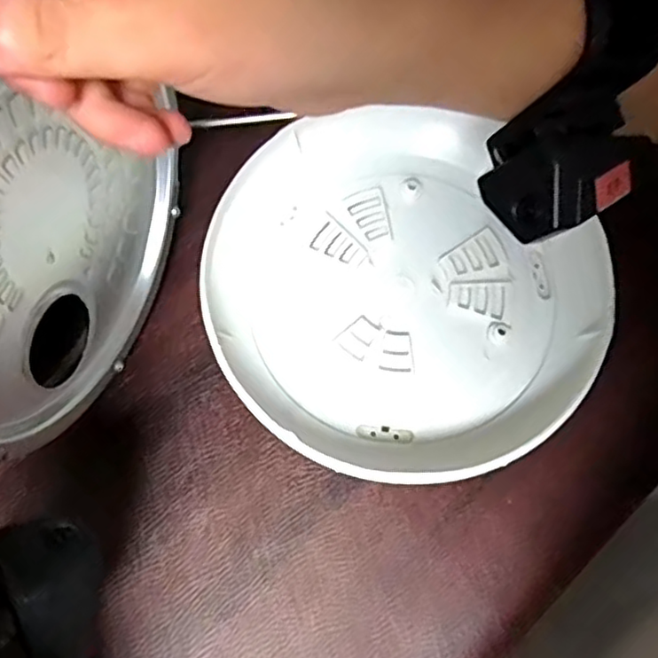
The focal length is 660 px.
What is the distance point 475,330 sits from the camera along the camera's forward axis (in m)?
0.350

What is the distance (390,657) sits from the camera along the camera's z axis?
317 millimetres

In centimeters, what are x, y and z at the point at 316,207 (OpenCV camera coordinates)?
(-0.7, -6.8, 37.2)

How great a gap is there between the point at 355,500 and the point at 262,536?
0.050 meters

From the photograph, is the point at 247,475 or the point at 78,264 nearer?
the point at 78,264

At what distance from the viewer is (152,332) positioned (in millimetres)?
359

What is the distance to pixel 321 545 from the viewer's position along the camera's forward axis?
0.332 m

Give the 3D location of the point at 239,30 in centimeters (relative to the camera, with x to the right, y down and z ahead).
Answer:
(-2.1, -7.1, 15.6)

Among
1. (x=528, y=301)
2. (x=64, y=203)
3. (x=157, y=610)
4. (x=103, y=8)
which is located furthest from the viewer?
(x=528, y=301)

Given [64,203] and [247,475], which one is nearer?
[64,203]

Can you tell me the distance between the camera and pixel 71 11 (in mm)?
154

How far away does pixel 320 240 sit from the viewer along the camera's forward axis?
0.365m

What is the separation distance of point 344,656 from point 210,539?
0.279 ft

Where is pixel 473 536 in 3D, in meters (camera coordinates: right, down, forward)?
(0.071, 0.103, 0.330)

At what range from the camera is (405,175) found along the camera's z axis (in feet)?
1.231

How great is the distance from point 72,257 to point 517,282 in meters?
0.225

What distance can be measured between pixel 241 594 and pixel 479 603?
11.6 centimetres

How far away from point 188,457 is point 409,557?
123mm

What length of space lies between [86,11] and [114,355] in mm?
193

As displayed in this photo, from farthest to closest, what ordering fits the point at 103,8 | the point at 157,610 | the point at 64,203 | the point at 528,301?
the point at 528,301 > the point at 157,610 > the point at 64,203 > the point at 103,8

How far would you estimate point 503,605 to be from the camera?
0.326 m

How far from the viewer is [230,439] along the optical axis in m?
0.346

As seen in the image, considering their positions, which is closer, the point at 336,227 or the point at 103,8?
the point at 103,8
